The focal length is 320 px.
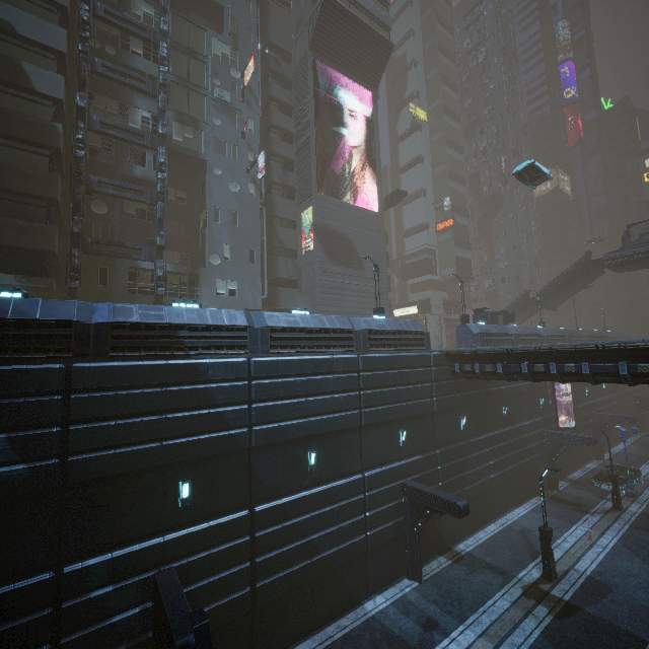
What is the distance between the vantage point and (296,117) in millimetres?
33438

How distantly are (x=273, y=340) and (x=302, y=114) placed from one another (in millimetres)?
27913

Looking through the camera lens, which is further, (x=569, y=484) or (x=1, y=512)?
(x=569, y=484)

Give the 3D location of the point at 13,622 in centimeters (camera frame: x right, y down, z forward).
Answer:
(-849, 813, 887)

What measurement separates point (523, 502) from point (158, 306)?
1160 inches

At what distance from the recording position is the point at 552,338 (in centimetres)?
3259

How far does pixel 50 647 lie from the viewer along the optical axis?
30.2 ft

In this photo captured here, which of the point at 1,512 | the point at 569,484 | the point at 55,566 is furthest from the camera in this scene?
the point at 569,484

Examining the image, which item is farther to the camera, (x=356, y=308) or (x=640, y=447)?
(x=640, y=447)

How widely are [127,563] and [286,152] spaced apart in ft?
111

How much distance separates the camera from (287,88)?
34.4 m

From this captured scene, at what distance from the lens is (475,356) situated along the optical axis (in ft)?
64.3

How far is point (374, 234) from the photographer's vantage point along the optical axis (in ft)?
114

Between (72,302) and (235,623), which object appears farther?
(235,623)

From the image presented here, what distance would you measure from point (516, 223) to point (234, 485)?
68530 mm

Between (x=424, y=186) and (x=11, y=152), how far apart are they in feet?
173

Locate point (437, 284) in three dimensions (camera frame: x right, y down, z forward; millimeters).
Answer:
(19850, -7032, 56969)

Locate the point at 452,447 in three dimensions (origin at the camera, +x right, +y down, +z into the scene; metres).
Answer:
(8.19, 7.87, 20.72)

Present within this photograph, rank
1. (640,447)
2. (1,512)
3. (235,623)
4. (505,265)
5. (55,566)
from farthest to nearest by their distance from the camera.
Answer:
(505,265)
(640,447)
(235,623)
(55,566)
(1,512)

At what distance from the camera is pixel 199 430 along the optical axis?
12078 mm

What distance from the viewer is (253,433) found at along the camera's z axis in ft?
43.7

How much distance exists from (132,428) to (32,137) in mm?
18054

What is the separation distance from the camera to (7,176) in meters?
17.0
